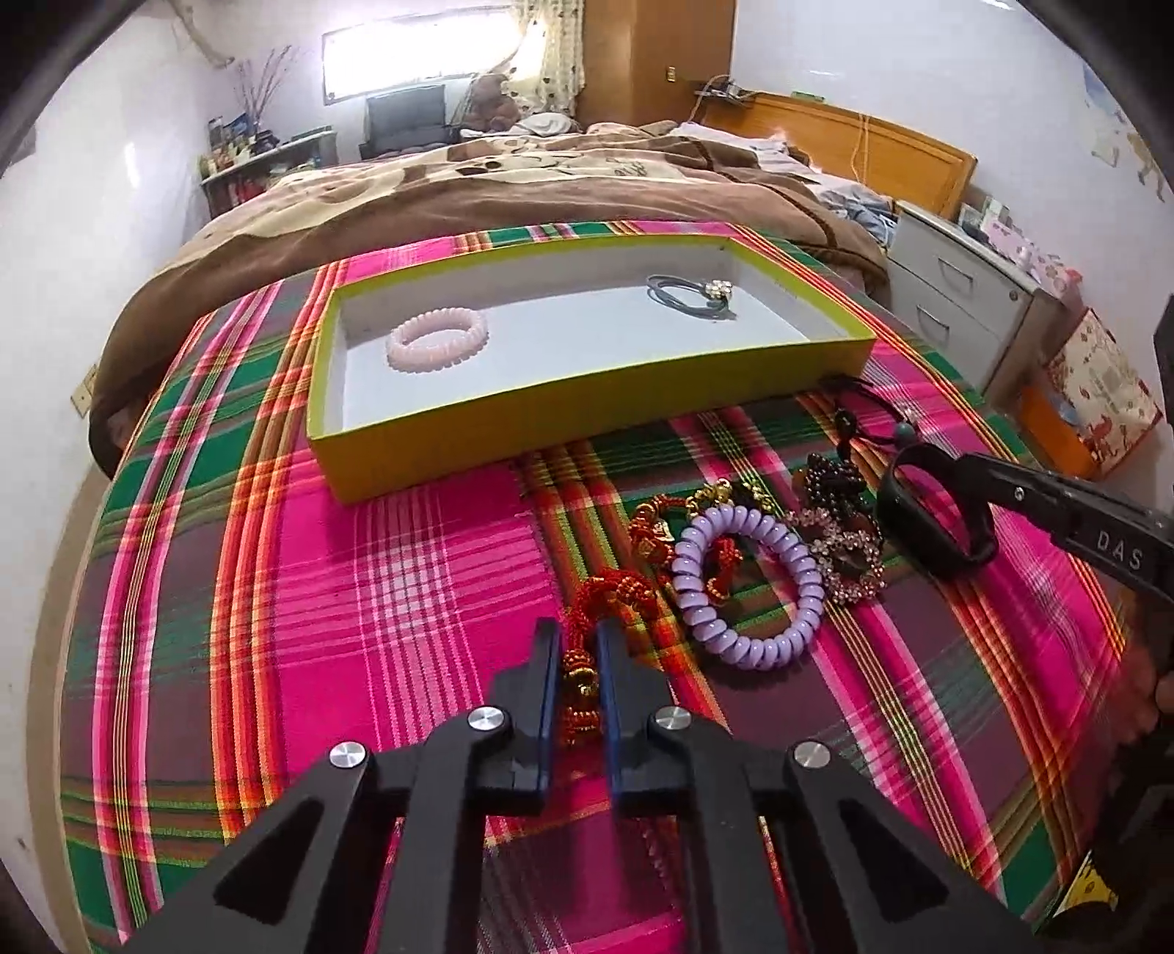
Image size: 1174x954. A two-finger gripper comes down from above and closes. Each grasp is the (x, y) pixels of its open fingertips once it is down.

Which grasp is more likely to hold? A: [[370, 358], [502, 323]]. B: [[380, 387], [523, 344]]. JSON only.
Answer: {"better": "A", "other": "slips"}

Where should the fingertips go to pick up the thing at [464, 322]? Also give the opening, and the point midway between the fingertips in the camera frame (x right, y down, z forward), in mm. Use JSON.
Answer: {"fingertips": [[368, 359], [507, 327]], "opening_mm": 77, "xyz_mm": [-77, -92, 220]}

